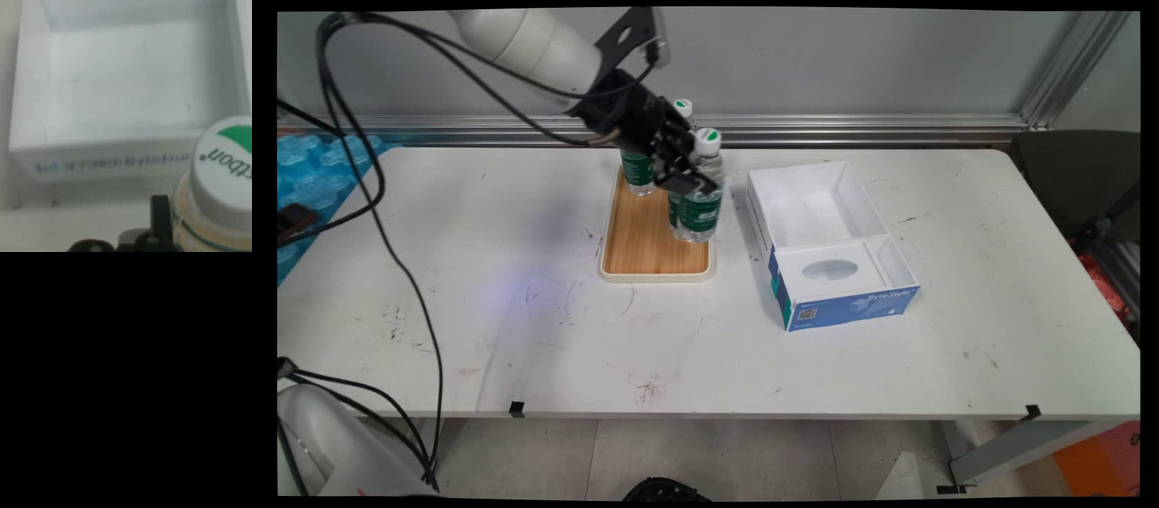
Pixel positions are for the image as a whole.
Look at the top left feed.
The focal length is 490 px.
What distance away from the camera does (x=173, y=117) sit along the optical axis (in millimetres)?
458

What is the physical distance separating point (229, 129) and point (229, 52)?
344 mm

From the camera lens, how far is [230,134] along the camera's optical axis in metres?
0.15

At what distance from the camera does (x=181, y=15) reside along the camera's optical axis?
1.679ft

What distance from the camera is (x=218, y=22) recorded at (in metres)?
0.50

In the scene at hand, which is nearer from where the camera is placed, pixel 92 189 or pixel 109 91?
pixel 92 189

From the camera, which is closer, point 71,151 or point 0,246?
point 71,151

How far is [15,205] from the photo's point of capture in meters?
0.45

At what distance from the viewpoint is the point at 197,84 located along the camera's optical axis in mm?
470

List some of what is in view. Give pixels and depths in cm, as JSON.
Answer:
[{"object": "matt white cap", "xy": [248, 166], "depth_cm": 14.2}]

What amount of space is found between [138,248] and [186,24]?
404 mm

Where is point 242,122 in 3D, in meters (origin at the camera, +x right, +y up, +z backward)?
(0.037, 0.001, -0.153)

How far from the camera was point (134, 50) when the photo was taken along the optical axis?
1.646ft

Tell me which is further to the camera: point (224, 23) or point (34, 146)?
point (224, 23)

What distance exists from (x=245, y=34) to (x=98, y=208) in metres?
0.20

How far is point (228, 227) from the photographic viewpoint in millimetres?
141

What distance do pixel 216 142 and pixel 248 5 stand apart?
12.01 inches

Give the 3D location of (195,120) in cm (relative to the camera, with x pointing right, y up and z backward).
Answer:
(6.6, 0.5, -45.3)
